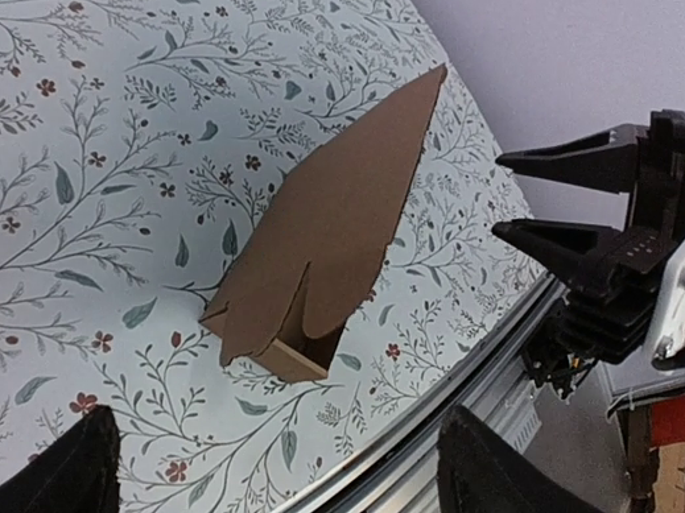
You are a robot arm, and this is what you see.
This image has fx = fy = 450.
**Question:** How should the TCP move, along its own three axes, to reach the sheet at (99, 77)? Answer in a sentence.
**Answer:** Using the gripper's own axes, the move from the fingertips to the sheet at (99, 77) is 0.158 m to the left, 0.035 m up and 0.314 m forward.

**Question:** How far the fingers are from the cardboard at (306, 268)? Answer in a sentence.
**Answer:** The distance from the fingertips to the cardboard at (306, 268) is 0.139 m.

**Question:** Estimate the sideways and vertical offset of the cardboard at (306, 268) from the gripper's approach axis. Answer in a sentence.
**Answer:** The sideways and vertical offset from the gripper's axis to the cardboard at (306, 268) is 0.014 m to the right and 0.040 m down.

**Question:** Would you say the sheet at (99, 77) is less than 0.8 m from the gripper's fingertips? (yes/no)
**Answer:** yes

